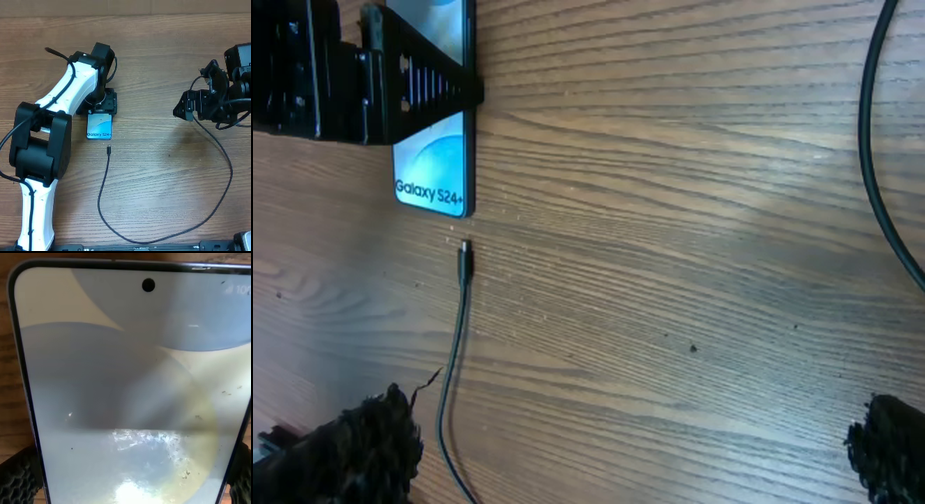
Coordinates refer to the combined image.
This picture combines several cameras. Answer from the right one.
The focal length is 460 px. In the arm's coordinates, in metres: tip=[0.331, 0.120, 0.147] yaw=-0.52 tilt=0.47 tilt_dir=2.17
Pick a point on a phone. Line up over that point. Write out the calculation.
Phone: pixel (432, 154)
Spot straight below the gripper: (774, 255)
Error right in the image ≈ -0.232 m
Error up in the image ≈ 0.048 m
Image right, in the arm's axes = (cos(yaw), sin(yaw)) = (cos(-0.52), sin(-0.52)) = (0.868, -0.497)
Image up, in the arm's axes = (-sin(yaw), cos(yaw)) = (0.497, 0.868)
Move = error right × image right + error up × image up = -0.232 × (0.868, -0.497) + 0.048 × (0.497, 0.868) = (-0.178, 0.157) m
Goal = tip + move = (0.331, 0.120) + (-0.178, 0.157) = (0.153, 0.277) m
Distance to move = √((-0.178)² + 0.157²) = 0.237 m
Lined up already (within 0.02 m)? 0.237 ≥ 0.02, so no
